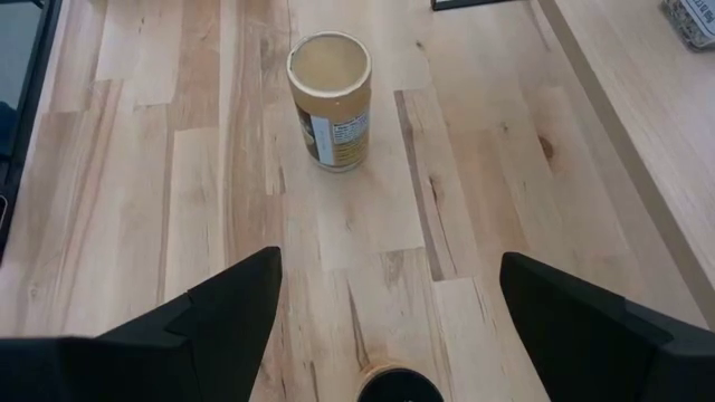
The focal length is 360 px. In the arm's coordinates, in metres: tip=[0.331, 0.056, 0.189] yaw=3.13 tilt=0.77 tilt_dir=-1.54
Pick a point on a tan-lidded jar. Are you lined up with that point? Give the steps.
Tan-lidded jar: at (330, 101)
Going straight down, the gripper lands at: (382, 326)
Gap right in the image ≈ -0.035 m
Gap up in the image ≈ 0.134 m
Image right, in the arm's axes = (cos(yaw), sin(yaw)) = (cos(3.13), sin(3.13)) = (-1.000, 0.012)
Image up, in the arm's axes = (-sin(yaw), cos(yaw)) = (-0.012, -1.000)
Move = gap right × image right + gap up × image up = -0.035 × (-1.000, 0.012) + 0.134 × (-0.012, -1.000) = (0.033, -0.134) m
New position = tip + move = (0.331, 0.056) + (0.033, -0.134) = (0.364, -0.078) m
Distance to move = √(0.033² + (-0.134)²) = 0.138 m
Lined up (within 0.02 m)? 0.138 ≥ 0.02, so no
